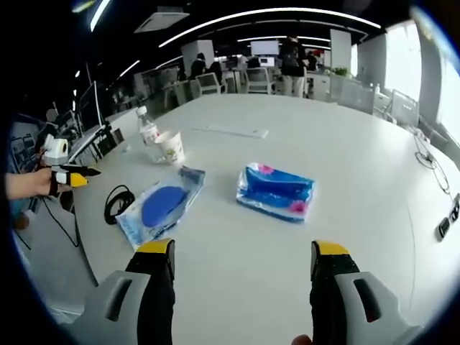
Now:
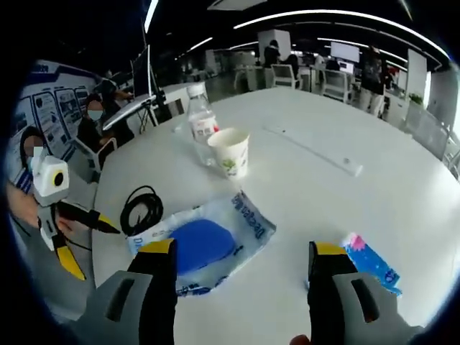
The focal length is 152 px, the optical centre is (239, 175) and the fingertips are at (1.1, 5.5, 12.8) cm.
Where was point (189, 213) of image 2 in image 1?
[153, 188]
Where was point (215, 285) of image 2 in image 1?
[179, 218]
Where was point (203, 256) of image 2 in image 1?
[168, 206]
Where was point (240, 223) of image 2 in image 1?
[185, 181]
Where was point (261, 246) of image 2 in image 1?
[199, 185]
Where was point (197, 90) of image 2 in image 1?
[142, 110]
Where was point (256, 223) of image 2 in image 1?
[194, 176]
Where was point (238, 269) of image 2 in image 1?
[191, 203]
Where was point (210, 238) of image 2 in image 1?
[169, 194]
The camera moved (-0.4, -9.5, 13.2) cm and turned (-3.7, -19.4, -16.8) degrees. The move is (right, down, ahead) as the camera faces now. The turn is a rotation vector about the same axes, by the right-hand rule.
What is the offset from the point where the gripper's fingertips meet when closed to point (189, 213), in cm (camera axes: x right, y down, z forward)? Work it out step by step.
Match in image 1: (153, 188)
Lens distortion: too large to triangulate
Depth ≈ 22.9 cm
Right of the camera ≈ -8.0 cm
Down from the camera ≈ 6.2 cm
From the fingertips = (right, down, depth) - fingertips = (-8.0, 6.2, 22.9) - (1.1, 5.5, 12.8) = (-9.1, 0.7, 10.1) cm
Between the fingers? no
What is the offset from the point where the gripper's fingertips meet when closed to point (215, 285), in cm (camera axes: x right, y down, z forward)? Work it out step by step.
Match in image 1: (179, 218)
Lens distortion: too large to triangulate
Depth ≈ 14.7 cm
Right of the camera ≈ -2.9 cm
Down from the camera ≈ 13.3 cm
From the fingertips = (right, down, depth) - fingertips = (-2.9, 13.3, 14.7) - (1.1, 5.5, 12.8) = (-4.0, 7.8, 1.9) cm
Between the fingers? no
